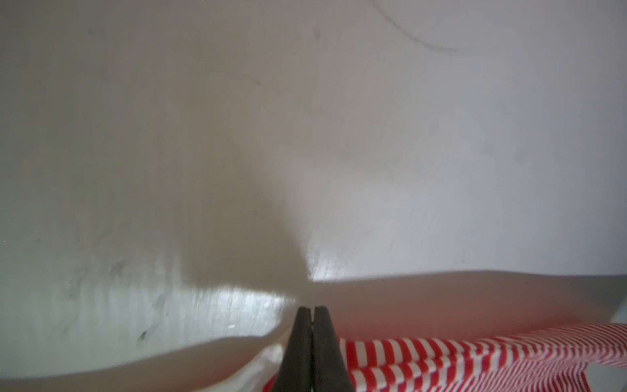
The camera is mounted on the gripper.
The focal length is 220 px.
Let me check the distance from the point at column 340, row 160 to the point at column 205, row 97. [cm] Format: JSON
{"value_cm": 5.0}
Which is closer: the point at column 516, row 36, the point at column 540, row 224? Format: JSON
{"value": "point at column 516, row 36"}
For my depth test, please say which of the point at column 236, row 15 and the point at column 219, row 359 is the farther object. Format: JSON
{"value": "point at column 219, row 359"}
Between the point at column 340, row 160 and the point at column 205, row 97, which is at greater depth? Format: JSON
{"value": "point at column 340, row 160"}
Not the pixel distance, the real one: how far is the point at column 219, row 359 from the point at column 413, row 62? [cm] Format: JSON
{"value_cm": 14.3}
If I'm looking through this camera, how far away is the point at column 413, row 62? [cm] Format: JSON
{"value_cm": 8.3}
